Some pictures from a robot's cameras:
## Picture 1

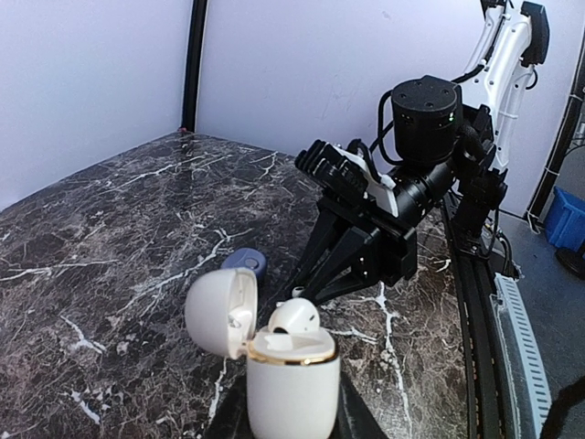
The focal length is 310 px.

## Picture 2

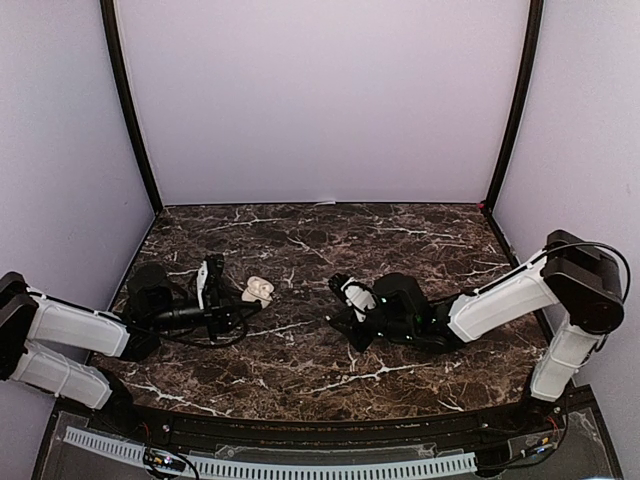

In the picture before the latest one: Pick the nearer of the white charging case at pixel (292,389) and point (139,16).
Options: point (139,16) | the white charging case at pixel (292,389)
the white charging case at pixel (292,389)
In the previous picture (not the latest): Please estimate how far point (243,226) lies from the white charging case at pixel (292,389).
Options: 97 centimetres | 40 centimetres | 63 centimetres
40 centimetres
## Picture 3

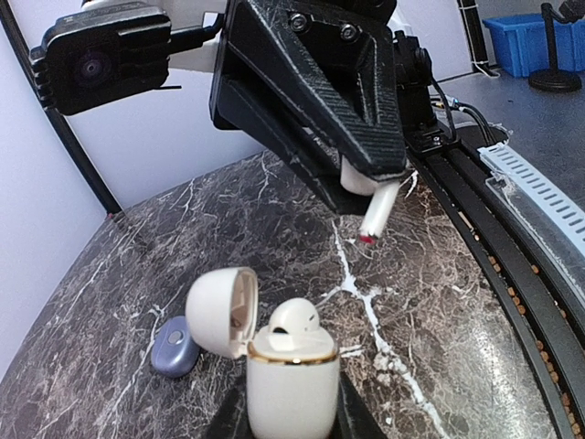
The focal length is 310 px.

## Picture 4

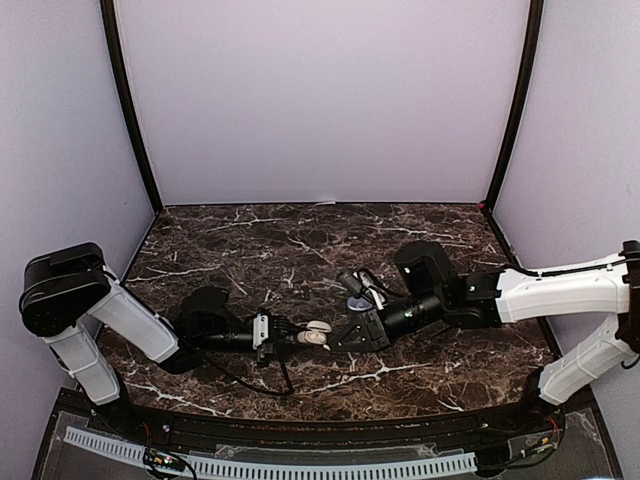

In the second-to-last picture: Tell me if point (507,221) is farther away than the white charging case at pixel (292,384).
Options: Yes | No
Yes
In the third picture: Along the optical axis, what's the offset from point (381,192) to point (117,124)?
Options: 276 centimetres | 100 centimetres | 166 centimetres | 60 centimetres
60 centimetres
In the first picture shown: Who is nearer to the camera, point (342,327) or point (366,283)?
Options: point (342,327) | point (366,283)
point (366,283)
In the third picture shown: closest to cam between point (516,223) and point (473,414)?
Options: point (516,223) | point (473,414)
point (473,414)
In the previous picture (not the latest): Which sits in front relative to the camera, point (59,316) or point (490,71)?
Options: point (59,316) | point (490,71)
point (59,316)
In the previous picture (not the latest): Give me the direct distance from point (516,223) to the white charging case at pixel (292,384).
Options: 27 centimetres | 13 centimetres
27 centimetres
